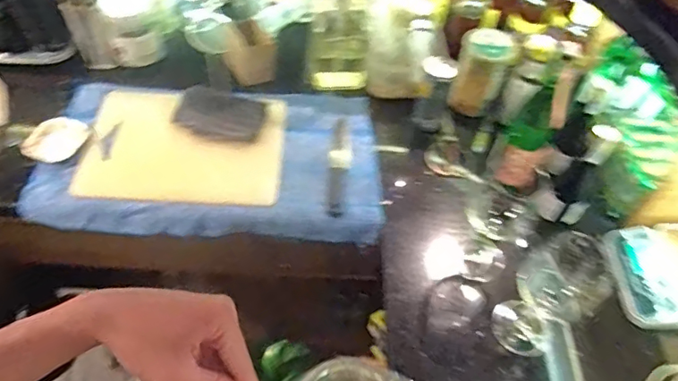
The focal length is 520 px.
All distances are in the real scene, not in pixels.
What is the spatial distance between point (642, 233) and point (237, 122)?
71.7 cm

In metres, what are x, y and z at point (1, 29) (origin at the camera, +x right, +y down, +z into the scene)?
(-0.662, -0.317, 1.017)

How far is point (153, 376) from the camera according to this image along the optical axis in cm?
37.3

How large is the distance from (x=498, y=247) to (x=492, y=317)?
0.461 feet

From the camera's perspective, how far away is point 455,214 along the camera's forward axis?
90.0cm

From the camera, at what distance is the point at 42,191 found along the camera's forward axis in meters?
0.870

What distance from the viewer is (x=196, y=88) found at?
3.292ft

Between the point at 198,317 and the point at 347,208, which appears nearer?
the point at 198,317

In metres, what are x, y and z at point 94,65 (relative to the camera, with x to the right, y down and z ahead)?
(-0.489, -0.249, 1.037)

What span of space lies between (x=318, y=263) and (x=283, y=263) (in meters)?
0.073

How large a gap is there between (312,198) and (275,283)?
270 millimetres

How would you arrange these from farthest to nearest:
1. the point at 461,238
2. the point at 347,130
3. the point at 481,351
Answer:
1. the point at 347,130
2. the point at 461,238
3. the point at 481,351

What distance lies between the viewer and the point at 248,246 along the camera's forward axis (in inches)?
42.25

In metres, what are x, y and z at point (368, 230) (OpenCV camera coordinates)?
(0.050, 0.068, 0.890)

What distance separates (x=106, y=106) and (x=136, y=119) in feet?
0.256

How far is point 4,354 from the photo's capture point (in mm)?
357

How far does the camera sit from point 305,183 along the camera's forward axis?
36.14 inches

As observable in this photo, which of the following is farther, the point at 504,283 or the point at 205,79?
the point at 205,79

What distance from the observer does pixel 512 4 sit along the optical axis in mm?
1017

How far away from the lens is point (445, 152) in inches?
39.14

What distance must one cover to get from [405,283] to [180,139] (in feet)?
1.568

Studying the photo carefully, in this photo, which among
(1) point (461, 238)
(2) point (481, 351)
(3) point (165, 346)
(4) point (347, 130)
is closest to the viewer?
(3) point (165, 346)

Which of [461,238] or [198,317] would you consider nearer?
[198,317]
